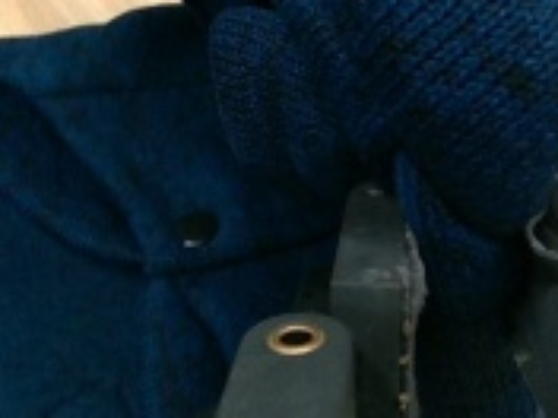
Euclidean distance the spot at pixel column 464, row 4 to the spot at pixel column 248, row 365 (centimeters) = 5
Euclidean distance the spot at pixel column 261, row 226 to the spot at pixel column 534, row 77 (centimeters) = 13
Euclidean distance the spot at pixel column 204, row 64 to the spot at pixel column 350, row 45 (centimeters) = 16
